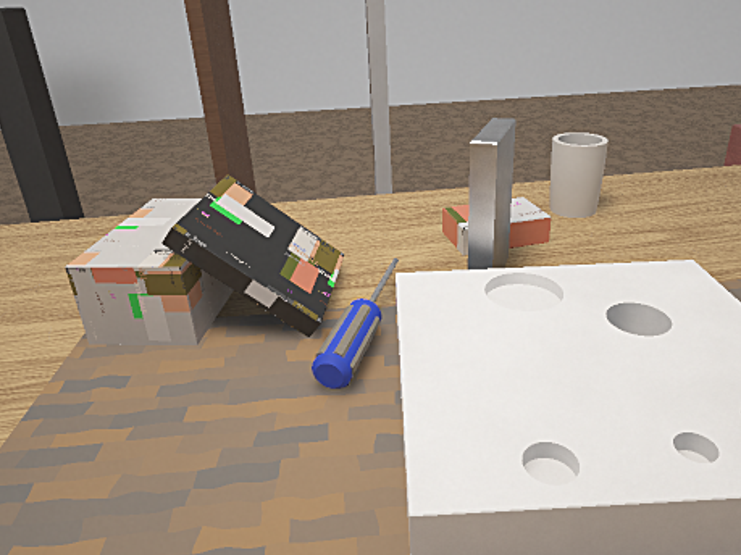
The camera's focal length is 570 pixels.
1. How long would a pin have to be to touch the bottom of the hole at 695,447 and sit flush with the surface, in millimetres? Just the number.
9
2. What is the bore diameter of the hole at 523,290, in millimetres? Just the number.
44
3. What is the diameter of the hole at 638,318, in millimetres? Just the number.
32
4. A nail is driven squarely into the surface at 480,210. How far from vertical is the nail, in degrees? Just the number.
90
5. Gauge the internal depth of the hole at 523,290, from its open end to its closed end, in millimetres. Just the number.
8
